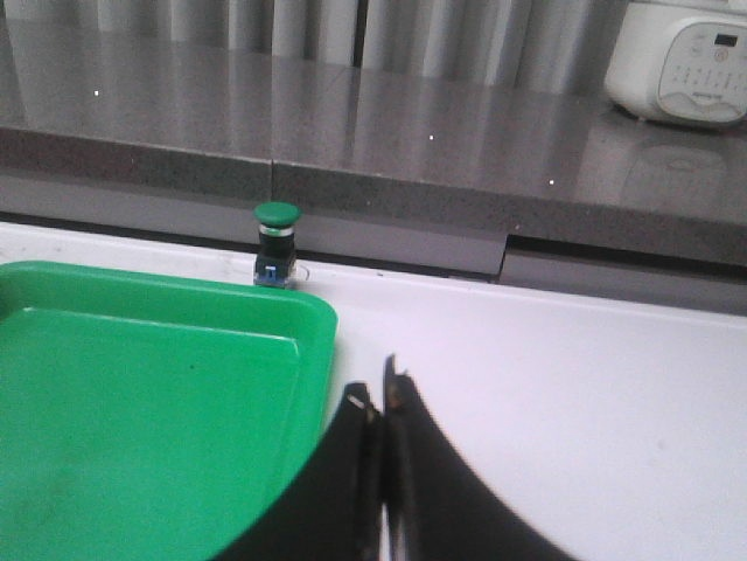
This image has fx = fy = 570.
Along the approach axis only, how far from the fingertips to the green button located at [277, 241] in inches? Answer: 13.6 in
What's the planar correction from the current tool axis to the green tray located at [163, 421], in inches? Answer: 5.0 in to the left / 5.4 in down
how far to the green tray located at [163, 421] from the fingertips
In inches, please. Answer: 10.6 in
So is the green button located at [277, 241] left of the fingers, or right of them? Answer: left
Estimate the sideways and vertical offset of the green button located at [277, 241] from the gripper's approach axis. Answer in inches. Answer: 3.2 in to the left / 2.9 in down
